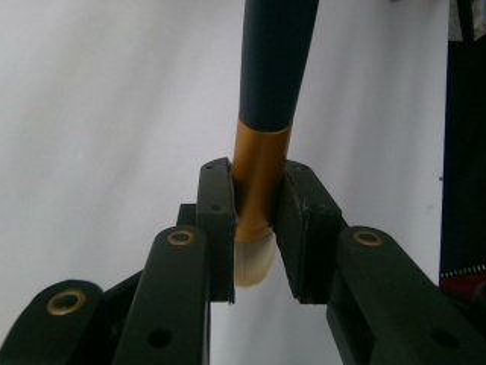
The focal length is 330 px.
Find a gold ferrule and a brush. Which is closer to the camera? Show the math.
Gold ferrule: pixel (261, 146), depth ≈ 8.4 cm
Brush: pixel (280, 19), depth ≈ 6.1 cm
Depths: 6.1 < 8.4
Answer: brush
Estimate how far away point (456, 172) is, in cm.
19.8
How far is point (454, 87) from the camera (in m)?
0.220
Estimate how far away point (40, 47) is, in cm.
20.5
